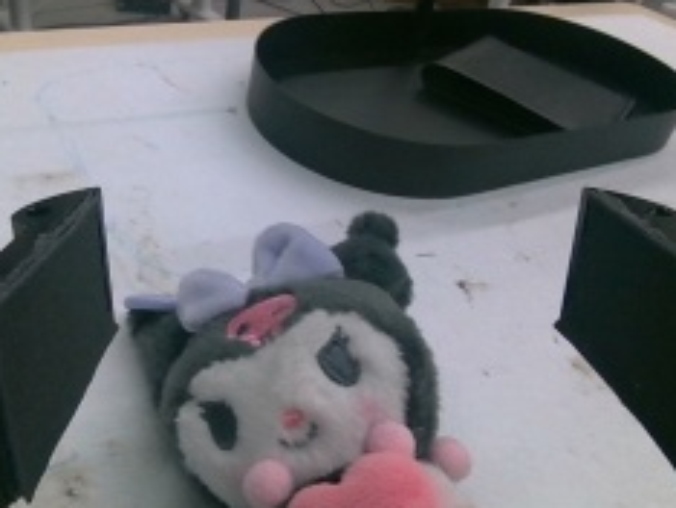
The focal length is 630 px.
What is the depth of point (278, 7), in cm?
230.3
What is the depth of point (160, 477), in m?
0.169
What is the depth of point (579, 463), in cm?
19.3
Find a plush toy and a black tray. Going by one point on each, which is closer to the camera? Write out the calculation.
Plush toy: pixel (290, 368), depth ≈ 13.8 cm
Black tray: pixel (550, 99), depth ≈ 38.4 cm
Compare the depths: 13.8 < 38.4
Closer: plush toy
